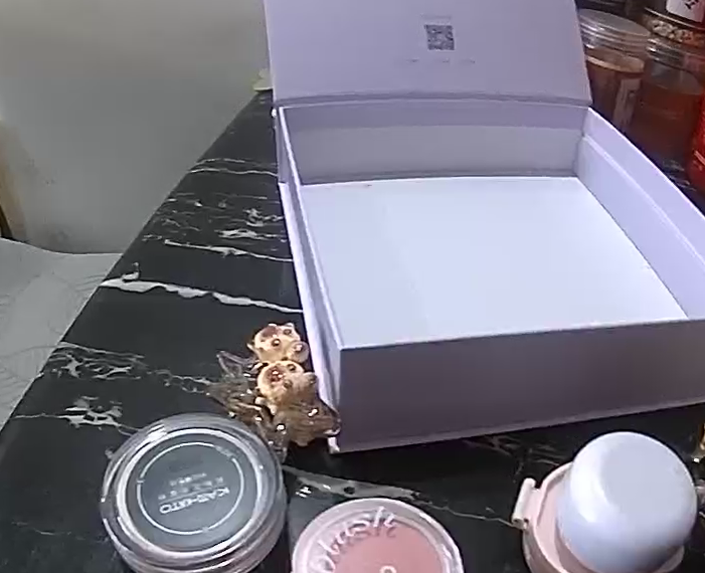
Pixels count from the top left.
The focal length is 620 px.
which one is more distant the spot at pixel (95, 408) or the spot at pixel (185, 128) The spot at pixel (185, 128).
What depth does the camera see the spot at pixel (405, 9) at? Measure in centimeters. 38.7 cm.
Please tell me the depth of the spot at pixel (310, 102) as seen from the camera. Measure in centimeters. 38.1 cm.
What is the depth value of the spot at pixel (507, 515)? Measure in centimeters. 22.8 cm.
